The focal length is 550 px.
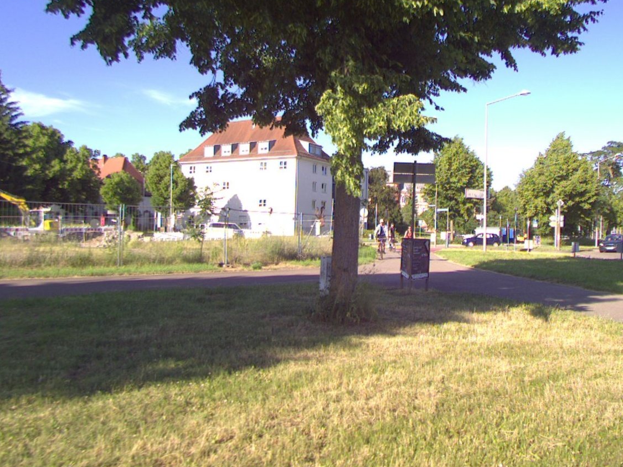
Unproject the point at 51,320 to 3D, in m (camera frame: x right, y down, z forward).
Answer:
(-3.65, 1.18, 7.85)

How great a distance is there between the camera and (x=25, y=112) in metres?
68.4

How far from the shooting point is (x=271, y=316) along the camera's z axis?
8.07m

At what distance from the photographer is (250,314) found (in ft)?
26.9

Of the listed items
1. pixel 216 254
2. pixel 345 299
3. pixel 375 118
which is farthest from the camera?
pixel 216 254

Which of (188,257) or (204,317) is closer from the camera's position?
(204,317)

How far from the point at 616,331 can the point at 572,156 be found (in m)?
56.3

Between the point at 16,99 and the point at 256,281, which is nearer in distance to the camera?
the point at 256,281

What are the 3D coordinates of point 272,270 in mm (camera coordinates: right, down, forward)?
(-1202, 1095, 17086)

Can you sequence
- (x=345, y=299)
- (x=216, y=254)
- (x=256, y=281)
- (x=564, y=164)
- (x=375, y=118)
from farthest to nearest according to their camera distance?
(x=564, y=164)
(x=216, y=254)
(x=256, y=281)
(x=345, y=299)
(x=375, y=118)

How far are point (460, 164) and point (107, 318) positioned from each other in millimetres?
57129

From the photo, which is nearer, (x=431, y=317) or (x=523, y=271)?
(x=431, y=317)

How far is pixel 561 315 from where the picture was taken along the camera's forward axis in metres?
9.15

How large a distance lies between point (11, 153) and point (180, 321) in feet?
232

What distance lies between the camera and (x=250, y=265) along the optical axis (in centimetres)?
1772

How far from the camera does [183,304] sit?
938 centimetres

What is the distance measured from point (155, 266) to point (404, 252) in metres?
7.39

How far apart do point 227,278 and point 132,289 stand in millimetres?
3600

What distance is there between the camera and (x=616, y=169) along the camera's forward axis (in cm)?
7673

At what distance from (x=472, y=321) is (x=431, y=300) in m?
2.37

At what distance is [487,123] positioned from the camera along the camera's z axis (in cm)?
3538

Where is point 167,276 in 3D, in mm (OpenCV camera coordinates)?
(-3748, 1081, 14503)

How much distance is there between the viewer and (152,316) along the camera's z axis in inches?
326
